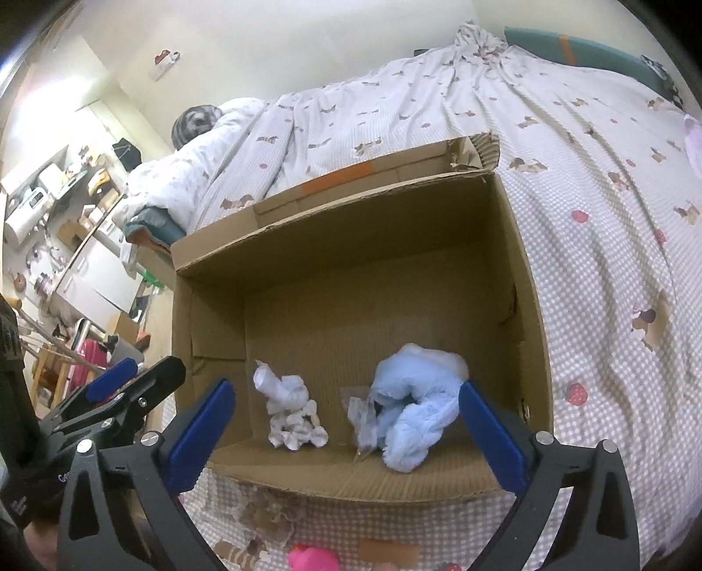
Report the depth value at pixel (x=495, y=359). 0.200 m
How far away does pixel (x=510, y=306) sit from the point where this was shot? 0.165 m
Could you estimate how far pixel (x=350, y=101) is from the camera? 0.757 m
Report the point-to-point distance between pixel (x=268, y=123) and pixel (x=439, y=349). 0.906 m
Which is at a greater distance from the camera, pixel (x=308, y=137) or pixel (x=439, y=349)? pixel (x=308, y=137)
